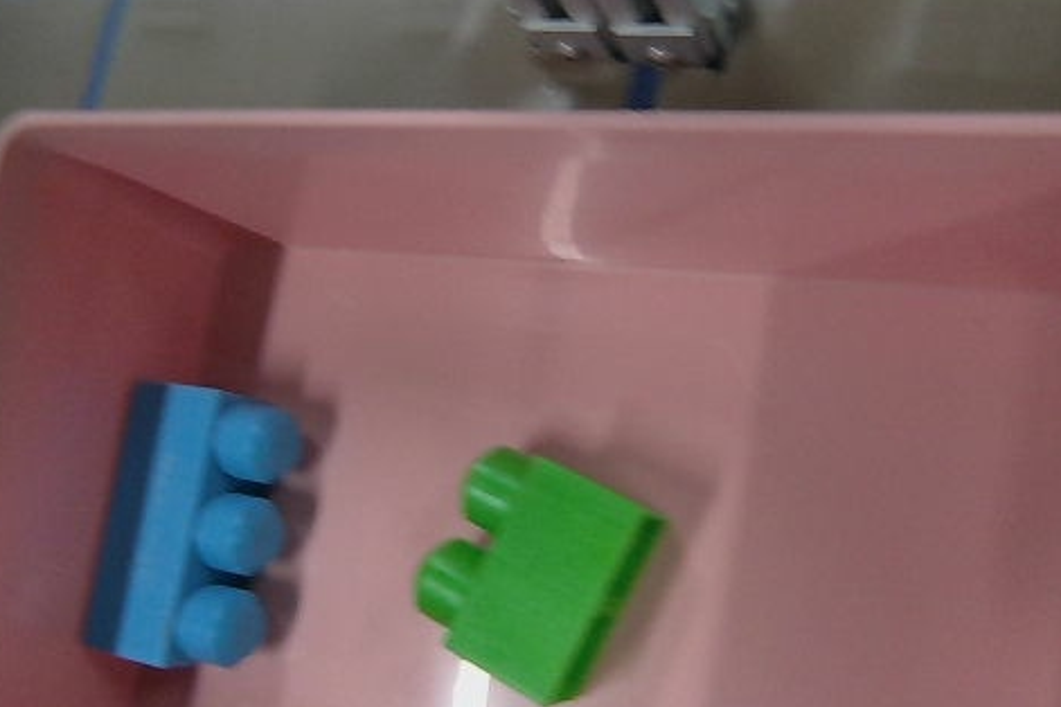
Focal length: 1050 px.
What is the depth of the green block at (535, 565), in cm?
30.3
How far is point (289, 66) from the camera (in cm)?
40.8
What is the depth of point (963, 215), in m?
0.250
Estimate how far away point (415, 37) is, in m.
0.387
